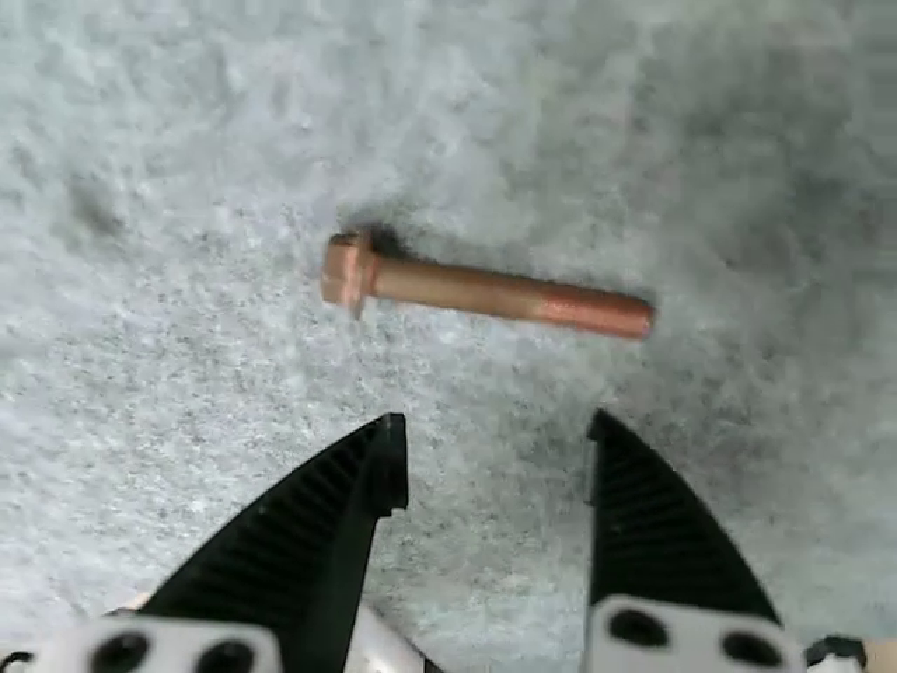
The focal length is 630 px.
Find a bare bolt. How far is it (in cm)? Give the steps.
Location: (484, 293)
Opposite edges: (323, 267), (607, 290)
Span in the image = √((607 - 323)² + (290 - 267)²) = 285 px
Physical span ≈ 6.6 cm
Depth = focal length · physical span / span in the image = 630 · 6.6 / 285 = 14.6 cm
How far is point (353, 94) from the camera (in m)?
0.129
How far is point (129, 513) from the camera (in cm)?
21.3
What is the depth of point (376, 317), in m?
0.160
